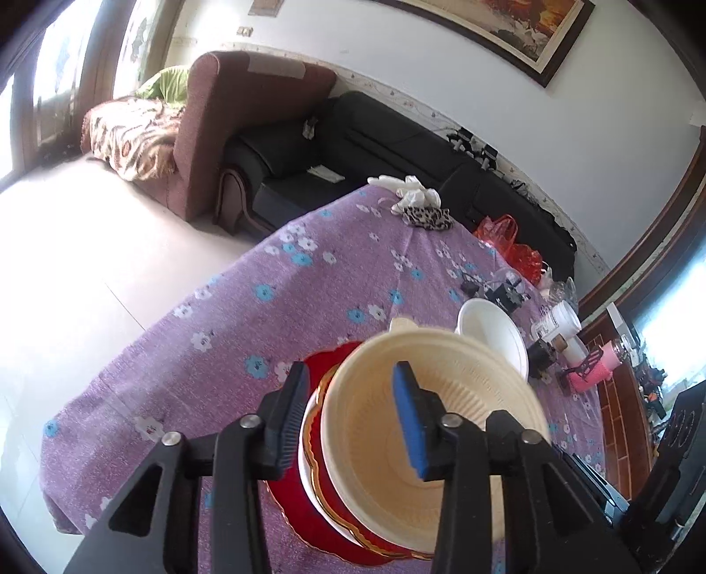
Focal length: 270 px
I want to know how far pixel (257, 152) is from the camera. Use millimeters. About 1067 mm.
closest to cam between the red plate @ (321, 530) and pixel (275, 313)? The red plate @ (321, 530).
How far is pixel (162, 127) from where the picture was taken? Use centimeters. About 107 cm.
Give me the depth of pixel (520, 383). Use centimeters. About 16 cm.
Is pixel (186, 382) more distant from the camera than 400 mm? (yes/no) No.
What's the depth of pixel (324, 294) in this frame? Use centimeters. About 33 cm.
